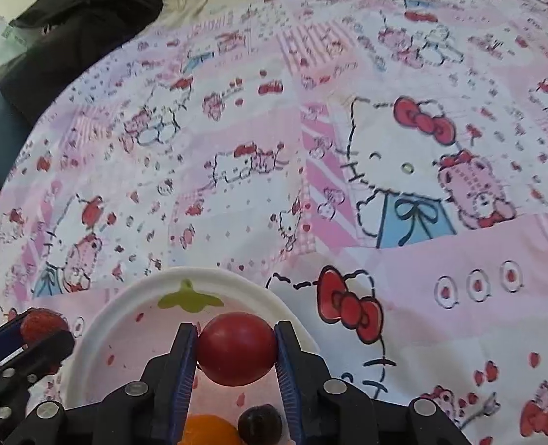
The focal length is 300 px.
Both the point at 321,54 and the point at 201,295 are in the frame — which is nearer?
the point at 201,295

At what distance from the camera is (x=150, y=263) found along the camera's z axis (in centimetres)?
22.0

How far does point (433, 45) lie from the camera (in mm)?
250

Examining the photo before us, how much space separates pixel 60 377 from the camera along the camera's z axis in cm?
19.2

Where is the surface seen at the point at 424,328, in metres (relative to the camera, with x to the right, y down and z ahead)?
(0.082, 0.053, 0.139)

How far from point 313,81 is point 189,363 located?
10.71 inches

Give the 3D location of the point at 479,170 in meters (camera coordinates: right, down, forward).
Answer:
(0.141, -0.039, 0.170)

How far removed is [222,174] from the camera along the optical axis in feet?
0.819

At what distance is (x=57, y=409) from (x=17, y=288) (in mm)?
290

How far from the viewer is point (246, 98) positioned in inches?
11.73

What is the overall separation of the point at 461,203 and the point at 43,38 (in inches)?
34.83

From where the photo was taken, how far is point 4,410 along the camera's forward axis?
68 millimetres

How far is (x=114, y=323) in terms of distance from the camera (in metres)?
0.196

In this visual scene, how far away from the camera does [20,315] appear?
0.420 feet

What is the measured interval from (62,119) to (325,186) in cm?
40.6

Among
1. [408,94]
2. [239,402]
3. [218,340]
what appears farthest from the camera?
[408,94]

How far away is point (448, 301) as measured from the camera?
0.141 m

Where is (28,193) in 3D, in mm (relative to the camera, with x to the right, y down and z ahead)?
(-328, -50, 311)

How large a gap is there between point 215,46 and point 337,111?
0.861 ft

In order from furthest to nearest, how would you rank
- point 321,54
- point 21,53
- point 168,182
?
1. point 21,53
2. point 321,54
3. point 168,182

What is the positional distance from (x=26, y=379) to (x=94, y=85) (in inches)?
18.91

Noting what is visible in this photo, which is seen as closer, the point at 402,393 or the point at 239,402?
the point at 402,393

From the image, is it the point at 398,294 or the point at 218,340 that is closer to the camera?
the point at 218,340
